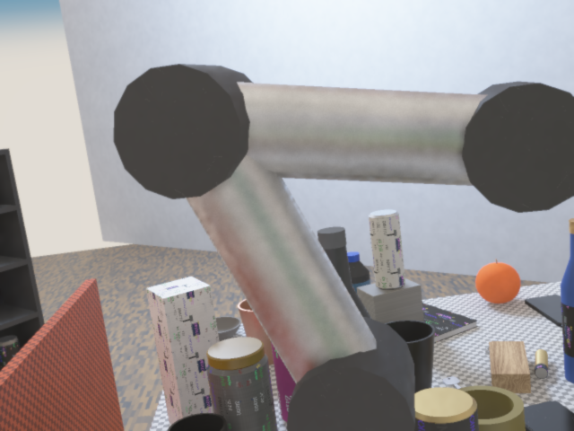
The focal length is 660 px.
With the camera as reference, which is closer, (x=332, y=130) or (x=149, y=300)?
(x=332, y=130)

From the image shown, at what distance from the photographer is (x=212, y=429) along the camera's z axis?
31.70 inches

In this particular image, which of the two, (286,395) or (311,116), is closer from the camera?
(311,116)

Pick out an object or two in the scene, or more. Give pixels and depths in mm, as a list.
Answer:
- can [387,250]: 1135 mm
- battery [541,364]: 963 mm
- box [184,343]: 890 mm
- block [509,366]: 943 mm

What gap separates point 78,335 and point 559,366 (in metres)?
0.800

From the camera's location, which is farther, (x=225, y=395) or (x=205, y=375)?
(x=205, y=375)

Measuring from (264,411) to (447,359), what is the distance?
38.3 cm

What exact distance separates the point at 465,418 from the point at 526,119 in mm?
329

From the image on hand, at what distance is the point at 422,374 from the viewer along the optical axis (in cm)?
91.5

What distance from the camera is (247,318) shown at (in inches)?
43.64

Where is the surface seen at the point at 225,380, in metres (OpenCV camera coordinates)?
(-0.073, 0.196, 0.786)

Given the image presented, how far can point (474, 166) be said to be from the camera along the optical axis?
0.511 metres

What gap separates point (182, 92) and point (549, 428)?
627mm

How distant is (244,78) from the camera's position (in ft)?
1.825

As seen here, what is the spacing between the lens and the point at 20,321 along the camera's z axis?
2410 millimetres

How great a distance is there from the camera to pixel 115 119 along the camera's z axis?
489 mm

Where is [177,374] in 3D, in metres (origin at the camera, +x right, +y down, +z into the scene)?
(-0.148, 0.214, 0.890)

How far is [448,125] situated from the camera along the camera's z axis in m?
0.511
